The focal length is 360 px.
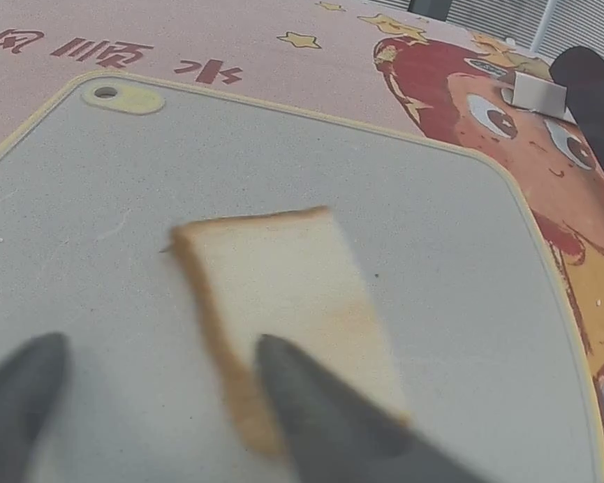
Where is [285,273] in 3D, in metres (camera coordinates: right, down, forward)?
(-0.005, 0.011, 0.129)

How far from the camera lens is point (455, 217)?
176mm

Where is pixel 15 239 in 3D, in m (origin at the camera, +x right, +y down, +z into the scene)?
(-0.097, 0.004, 0.100)

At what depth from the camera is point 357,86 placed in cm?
25.0

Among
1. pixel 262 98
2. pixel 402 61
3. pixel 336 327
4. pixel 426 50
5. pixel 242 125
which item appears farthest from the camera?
pixel 426 50

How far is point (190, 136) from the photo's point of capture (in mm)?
164

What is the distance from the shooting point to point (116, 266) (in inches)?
4.31

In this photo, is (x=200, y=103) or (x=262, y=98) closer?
(x=200, y=103)

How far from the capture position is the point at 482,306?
14.4cm

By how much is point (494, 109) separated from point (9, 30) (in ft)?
1.37

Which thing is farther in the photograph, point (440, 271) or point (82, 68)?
point (82, 68)

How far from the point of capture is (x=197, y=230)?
0.13 metres

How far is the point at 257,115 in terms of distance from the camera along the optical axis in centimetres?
19.0

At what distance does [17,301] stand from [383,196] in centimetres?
15.2

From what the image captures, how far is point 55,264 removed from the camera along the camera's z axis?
102mm

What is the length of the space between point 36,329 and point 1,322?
1.2 centimetres

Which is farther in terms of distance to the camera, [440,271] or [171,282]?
[440,271]

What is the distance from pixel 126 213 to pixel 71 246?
24 millimetres

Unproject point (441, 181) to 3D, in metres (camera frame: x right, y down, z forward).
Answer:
(0.073, -0.028, 0.192)

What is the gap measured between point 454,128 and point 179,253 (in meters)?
0.21

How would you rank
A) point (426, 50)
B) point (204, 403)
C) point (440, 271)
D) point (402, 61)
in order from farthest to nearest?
point (426, 50)
point (402, 61)
point (440, 271)
point (204, 403)

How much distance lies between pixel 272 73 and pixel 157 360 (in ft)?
0.67

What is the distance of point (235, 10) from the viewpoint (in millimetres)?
323
